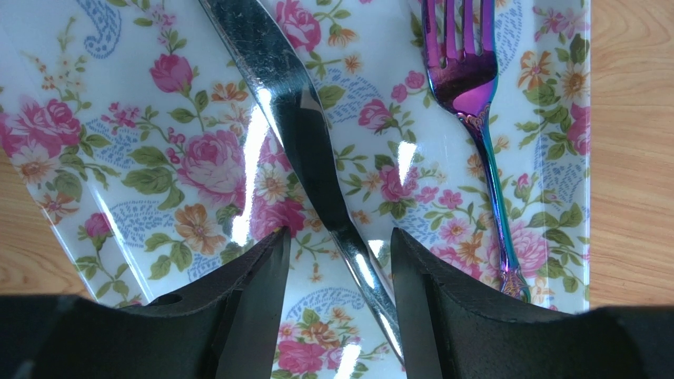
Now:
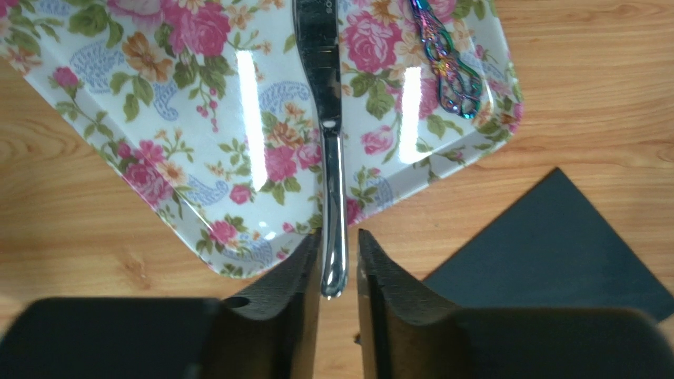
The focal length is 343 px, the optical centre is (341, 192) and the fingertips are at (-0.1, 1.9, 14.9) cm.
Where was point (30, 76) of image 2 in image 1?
[59, 225]
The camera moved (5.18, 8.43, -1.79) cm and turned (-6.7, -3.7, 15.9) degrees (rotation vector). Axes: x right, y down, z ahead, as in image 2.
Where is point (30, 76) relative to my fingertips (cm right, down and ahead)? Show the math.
In image 1: (59, 225)
Lens distortion: small
With the camera's turn undone = (59, 225) rotated by (6.7, 3.7, -15.9) degrees = (111, 253)
Shift in y = 253 − 76 = 177 px
Pixels from centre = 253 − 192 = 61 px
Depth = (focal length × move down − pixels from centre × move ahead) ÷ shift = (343 × 8.43 − 61 × (-1.79)) ÷ 177 = (2891.49 − (-109.19)) ÷ 177 = 3000.68 ÷ 177 = 17.0 cm
Right of the camera ≈ -15.6 cm
Down from the camera ≈ -5.8 cm
Offset = (right, down, depth) − fingertips = (-15.6, -5.8, 17.0) − (-0.1, 1.9, 14.9) = (-15.5, -7.7, 2.1) cm
Between the fingers? no
